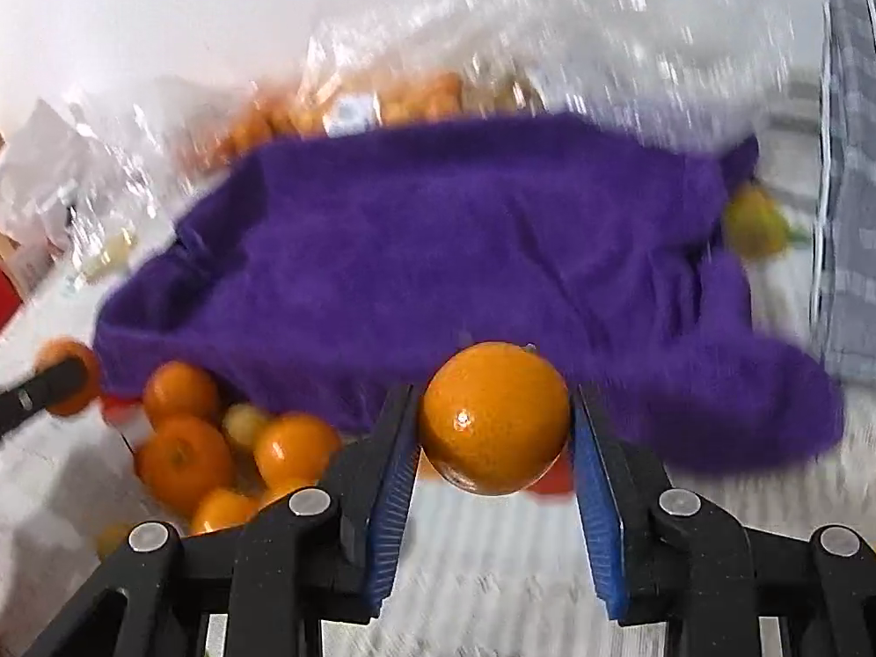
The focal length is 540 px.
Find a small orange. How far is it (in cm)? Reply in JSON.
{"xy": [495, 411], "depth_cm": 10.2}
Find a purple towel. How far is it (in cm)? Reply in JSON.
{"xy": [339, 268], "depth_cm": 30.7}
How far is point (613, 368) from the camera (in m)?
0.175
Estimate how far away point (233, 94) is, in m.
0.474
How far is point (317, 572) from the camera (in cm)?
6.4
